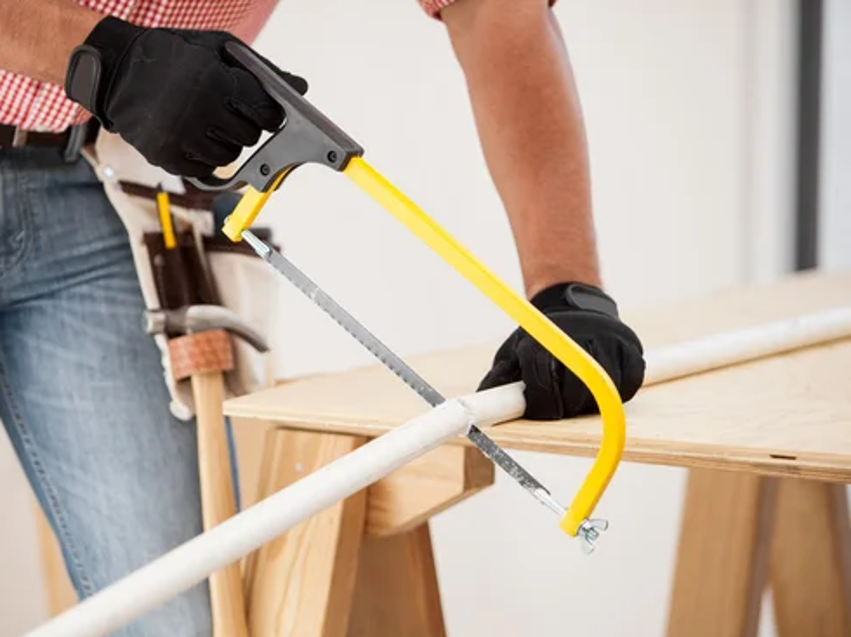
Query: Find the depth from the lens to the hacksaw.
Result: Looks like 1.20 meters.
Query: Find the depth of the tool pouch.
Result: Looks like 1.62 meters.
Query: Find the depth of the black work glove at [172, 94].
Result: Looks like 1.21 meters.
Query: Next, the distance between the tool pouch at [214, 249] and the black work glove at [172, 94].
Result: Around 0.41 meters.
